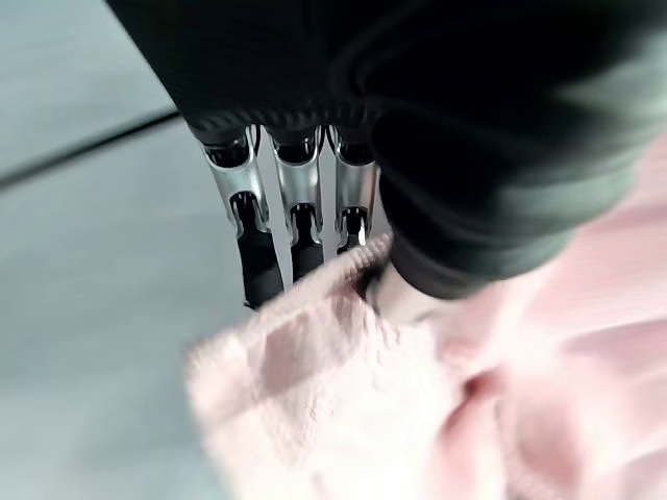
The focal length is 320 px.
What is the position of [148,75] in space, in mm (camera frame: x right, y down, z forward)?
(-127, -128, 216)

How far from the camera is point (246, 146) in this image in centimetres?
12.6

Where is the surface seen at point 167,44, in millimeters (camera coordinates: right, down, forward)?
(-34, -44, 64)

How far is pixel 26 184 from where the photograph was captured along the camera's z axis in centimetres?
25.4

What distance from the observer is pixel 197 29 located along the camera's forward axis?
6.0 centimetres

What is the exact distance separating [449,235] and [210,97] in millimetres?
66

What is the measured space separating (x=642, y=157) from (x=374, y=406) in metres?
0.156

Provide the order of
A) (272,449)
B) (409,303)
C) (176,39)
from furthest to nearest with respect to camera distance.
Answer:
(272,449), (409,303), (176,39)

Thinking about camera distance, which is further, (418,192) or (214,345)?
(214,345)

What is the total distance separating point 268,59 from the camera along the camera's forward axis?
6.6 centimetres

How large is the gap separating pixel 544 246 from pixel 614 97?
31 mm

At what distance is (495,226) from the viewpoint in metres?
0.062

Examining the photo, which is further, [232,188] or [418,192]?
[232,188]

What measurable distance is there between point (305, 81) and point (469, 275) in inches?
2.24

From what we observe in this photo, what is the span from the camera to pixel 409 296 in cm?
10.6

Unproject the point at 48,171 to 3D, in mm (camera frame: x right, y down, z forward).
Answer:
(-221, -74, 246)

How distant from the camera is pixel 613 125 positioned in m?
0.046

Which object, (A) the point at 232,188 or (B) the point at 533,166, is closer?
(B) the point at 533,166

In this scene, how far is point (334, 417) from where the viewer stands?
6.14 inches

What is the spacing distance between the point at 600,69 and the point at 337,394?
0.460ft

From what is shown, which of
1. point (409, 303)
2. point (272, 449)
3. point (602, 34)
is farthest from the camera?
point (272, 449)

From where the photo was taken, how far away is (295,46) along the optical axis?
2.41 inches
